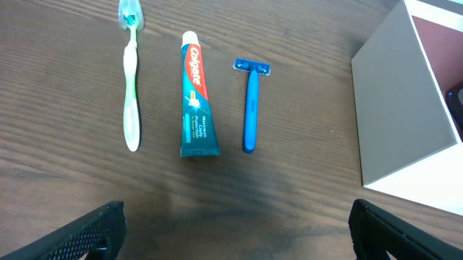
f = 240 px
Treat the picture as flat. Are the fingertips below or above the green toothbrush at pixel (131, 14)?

below

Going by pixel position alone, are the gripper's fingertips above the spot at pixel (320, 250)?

yes

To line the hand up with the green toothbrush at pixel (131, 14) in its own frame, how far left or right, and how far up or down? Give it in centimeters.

11.3 cm left / 7.4 cm up

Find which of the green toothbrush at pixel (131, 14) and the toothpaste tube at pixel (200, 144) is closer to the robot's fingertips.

the toothpaste tube

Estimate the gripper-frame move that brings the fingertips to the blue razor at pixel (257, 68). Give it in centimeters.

2.9 cm right / 1.8 cm up / 20.1 cm forward

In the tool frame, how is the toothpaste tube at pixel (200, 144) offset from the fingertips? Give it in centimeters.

2.8 cm left / 2.8 cm down / 10.7 cm forward

